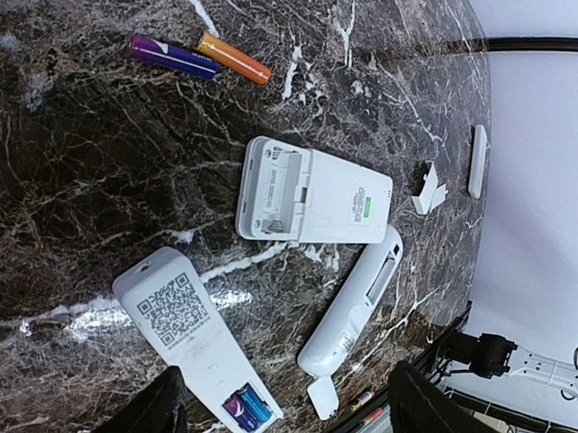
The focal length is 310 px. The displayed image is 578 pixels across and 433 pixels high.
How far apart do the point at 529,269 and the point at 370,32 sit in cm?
72.9

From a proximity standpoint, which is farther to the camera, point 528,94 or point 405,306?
point 528,94

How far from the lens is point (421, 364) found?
0.473 metres

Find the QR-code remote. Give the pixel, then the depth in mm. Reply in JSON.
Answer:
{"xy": [185, 334], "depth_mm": 128}

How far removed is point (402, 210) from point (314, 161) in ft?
0.536

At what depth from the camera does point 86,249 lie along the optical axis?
0.113 metres

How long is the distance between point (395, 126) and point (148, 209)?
22.9cm

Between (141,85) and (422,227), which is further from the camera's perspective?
(422,227)

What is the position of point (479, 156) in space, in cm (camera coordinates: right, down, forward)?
(35.5, -11.0, 47.2)

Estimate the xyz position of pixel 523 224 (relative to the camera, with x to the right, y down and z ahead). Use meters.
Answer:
(0.614, 0.016, 0.621)

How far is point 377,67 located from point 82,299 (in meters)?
0.265

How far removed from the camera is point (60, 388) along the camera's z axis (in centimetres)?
10.5

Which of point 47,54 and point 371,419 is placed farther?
point 371,419

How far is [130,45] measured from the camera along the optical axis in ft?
0.339

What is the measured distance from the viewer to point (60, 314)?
10.6 cm

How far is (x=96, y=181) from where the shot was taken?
0.112 meters

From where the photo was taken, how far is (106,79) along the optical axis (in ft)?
0.349

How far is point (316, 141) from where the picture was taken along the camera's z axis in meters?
0.197
